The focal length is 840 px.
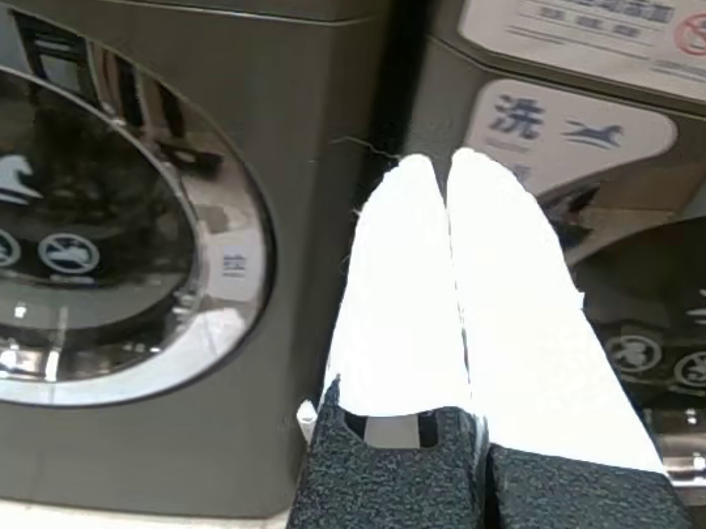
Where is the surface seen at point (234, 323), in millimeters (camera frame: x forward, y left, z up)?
(890, 120, -59)

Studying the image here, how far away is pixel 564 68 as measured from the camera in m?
0.601

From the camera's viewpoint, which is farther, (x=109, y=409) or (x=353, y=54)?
(x=109, y=409)

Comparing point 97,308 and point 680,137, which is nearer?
point 680,137

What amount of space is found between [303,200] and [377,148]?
80mm

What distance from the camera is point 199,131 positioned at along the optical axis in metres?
0.703

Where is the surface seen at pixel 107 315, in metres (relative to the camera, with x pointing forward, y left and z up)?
(0.904, 0.255, -0.052)

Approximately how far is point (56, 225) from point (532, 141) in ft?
1.464

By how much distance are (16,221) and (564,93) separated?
0.511 m

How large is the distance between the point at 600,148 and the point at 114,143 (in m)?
0.399

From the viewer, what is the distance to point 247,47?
2.091 feet

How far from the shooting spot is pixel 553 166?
0.669 m

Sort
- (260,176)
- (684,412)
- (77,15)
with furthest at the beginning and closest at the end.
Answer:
(684,412), (260,176), (77,15)

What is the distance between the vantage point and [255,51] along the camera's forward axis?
639mm

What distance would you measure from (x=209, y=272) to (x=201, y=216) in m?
0.075

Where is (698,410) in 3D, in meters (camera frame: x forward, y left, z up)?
(0.892, -0.362, -0.152)

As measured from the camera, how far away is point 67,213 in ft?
2.603

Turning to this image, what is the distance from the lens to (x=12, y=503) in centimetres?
123.1

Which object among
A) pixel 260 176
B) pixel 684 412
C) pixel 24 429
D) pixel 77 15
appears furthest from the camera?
pixel 24 429

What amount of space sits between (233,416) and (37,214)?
36.1 cm

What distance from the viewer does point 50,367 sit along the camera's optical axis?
3.152 feet

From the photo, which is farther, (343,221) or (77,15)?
(343,221)

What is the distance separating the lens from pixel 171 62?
649 millimetres
